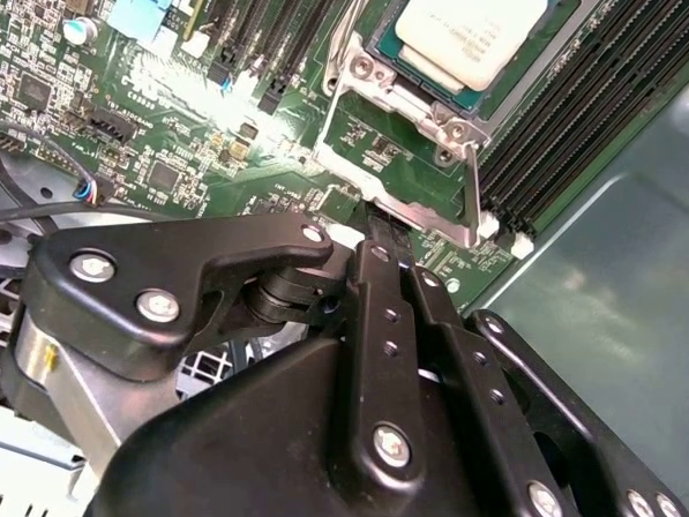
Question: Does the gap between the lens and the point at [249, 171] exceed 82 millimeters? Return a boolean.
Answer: True

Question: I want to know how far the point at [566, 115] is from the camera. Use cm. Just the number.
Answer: 18.6

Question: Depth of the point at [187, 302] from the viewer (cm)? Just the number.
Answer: 7.3

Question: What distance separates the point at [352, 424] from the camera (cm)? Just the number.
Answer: 6.4

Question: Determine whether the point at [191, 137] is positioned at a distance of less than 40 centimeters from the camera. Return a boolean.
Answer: True

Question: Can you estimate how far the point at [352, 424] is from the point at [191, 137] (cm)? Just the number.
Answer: 16.4

